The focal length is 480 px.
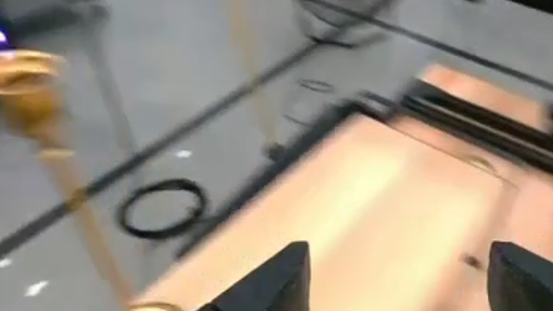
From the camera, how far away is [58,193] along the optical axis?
2.00 m

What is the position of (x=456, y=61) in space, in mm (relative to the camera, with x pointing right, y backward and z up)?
(1034, -2641, 546)

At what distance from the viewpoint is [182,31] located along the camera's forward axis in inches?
116.25

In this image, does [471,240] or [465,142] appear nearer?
[471,240]

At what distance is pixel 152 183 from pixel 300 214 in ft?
5.24

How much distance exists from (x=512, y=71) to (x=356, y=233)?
251.0 centimetres

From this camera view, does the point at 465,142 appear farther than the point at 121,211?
No

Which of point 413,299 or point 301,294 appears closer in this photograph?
point 301,294

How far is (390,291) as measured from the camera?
1.299 ft

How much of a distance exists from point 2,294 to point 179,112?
3.447 feet

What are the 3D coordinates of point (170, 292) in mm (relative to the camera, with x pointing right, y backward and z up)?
(-87, -411, -114)

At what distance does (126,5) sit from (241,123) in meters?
1.45

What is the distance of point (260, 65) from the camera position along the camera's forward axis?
265.8 cm

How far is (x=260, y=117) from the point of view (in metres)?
2.32

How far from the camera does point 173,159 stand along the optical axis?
83.48 inches

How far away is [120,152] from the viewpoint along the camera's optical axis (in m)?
2.17

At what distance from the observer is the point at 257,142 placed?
2174mm
